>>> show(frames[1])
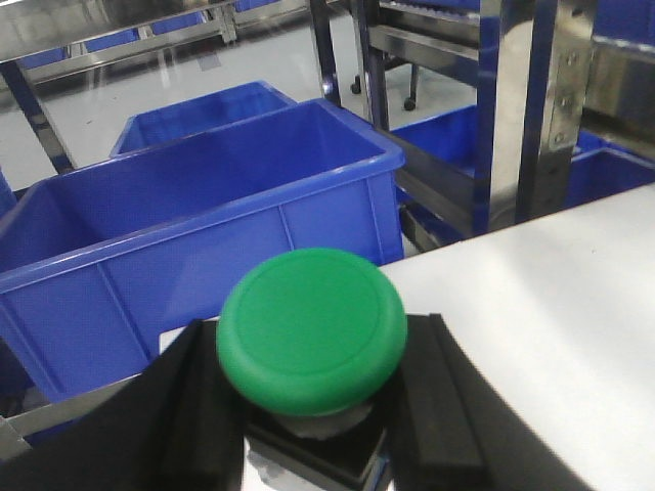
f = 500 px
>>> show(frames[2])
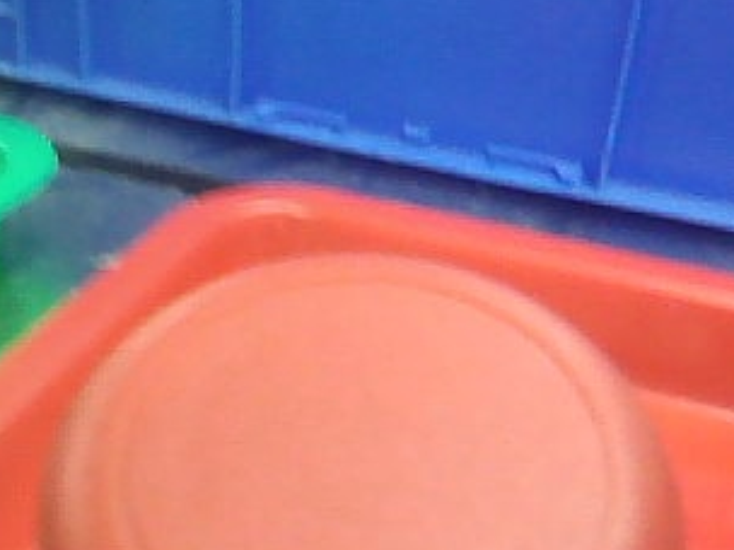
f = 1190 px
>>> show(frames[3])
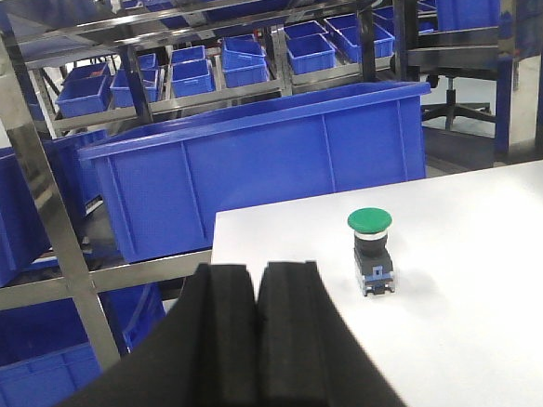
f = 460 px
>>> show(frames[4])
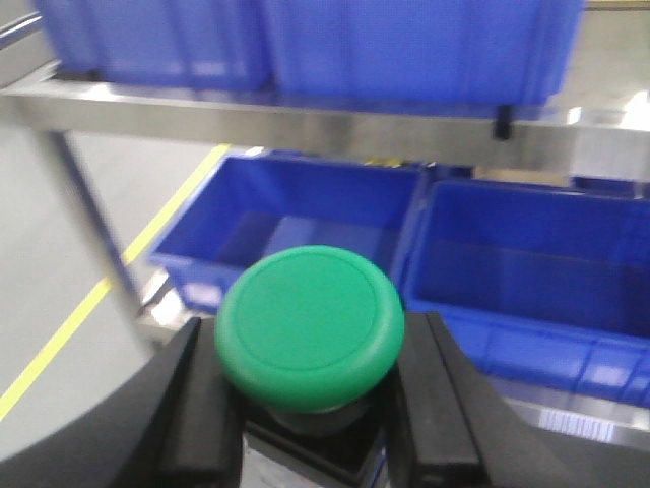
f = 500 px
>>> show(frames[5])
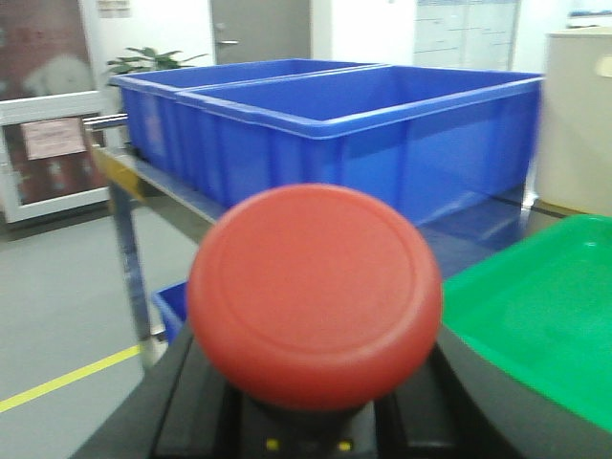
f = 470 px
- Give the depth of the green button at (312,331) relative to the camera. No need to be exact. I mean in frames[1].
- About 10 centimetres.
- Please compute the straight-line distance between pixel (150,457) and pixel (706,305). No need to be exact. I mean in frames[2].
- Estimated: 24 centimetres.
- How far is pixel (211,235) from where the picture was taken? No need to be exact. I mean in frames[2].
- It's roughly 32 centimetres from the lens.
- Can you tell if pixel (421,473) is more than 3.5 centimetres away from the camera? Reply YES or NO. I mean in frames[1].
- YES
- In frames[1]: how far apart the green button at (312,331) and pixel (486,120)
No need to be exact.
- Somewhere around 51 centimetres.
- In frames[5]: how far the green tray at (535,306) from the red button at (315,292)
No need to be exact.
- approx 43 centimetres
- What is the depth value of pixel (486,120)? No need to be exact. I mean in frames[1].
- Maybe 55 centimetres.
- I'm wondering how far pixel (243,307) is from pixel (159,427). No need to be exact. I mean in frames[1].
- That's roughly 3 centimetres.
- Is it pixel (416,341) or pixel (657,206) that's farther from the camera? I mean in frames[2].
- I think pixel (657,206).
